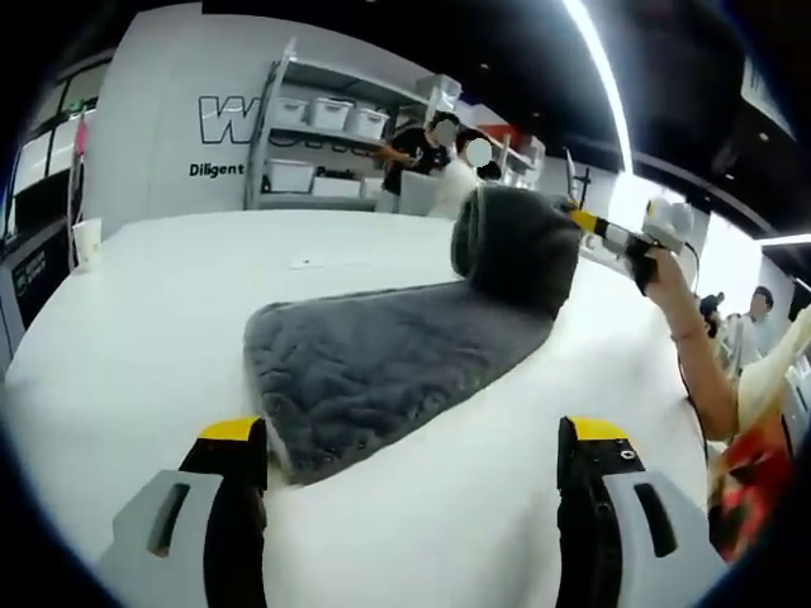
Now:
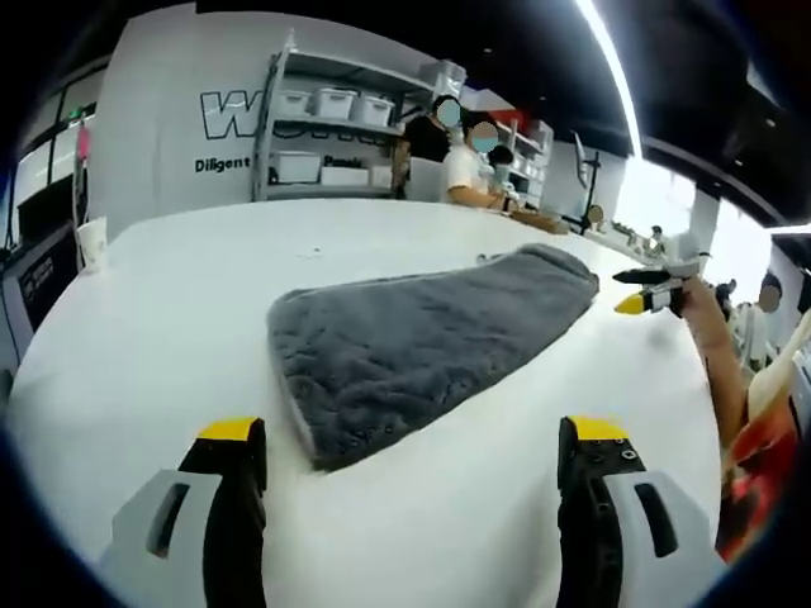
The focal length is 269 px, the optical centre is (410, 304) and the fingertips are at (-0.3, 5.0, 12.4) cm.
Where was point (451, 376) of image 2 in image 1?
[424, 392]
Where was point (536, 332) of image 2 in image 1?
[509, 347]
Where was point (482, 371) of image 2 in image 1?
[454, 386]
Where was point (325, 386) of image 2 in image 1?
[298, 403]
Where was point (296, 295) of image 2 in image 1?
[273, 309]
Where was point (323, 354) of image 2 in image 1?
[297, 371]
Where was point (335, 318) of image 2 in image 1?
[310, 333]
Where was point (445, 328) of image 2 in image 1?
[419, 343]
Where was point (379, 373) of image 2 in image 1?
[352, 388]
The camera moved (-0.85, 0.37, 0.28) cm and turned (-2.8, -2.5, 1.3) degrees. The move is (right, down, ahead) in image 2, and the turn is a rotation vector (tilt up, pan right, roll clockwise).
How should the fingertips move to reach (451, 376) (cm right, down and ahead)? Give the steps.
Match in image 1: (424, 392)
Lens distortion: too large to triangulate
Depth by eye ~ 17.7 cm
Right of the camera ~ 2.8 cm
Down from the camera ~ 4.9 cm
Offset = (right, down, depth) - fingertips = (2.8, 4.9, 17.7) - (-0.3, 5.0, 12.4) = (3.1, -0.1, 5.3) cm
Would closing now pinch that exact spot? no
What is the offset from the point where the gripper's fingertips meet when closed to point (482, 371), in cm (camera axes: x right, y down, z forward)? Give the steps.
Match in image 1: (454, 386)
Lens distortion: too large to triangulate
Depth by eye ~ 18.7 cm
Right of the camera ~ 5.2 cm
Down from the camera ~ 4.9 cm
Offset = (right, down, depth) - fingertips = (5.2, 4.9, 18.7) - (-0.3, 5.0, 12.4) = (5.5, -0.1, 6.3) cm
Would closing now pinch that exact spot? no
